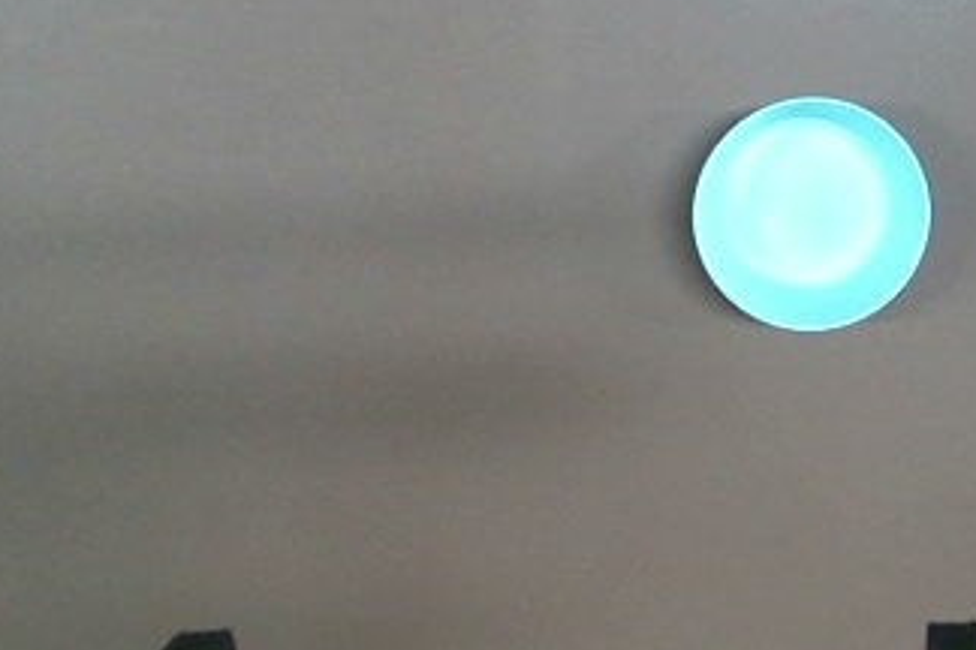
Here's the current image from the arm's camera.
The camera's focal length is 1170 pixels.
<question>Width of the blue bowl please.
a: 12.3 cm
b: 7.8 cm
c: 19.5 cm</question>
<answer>a</answer>
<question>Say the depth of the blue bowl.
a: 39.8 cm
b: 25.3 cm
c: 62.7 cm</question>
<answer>c</answer>
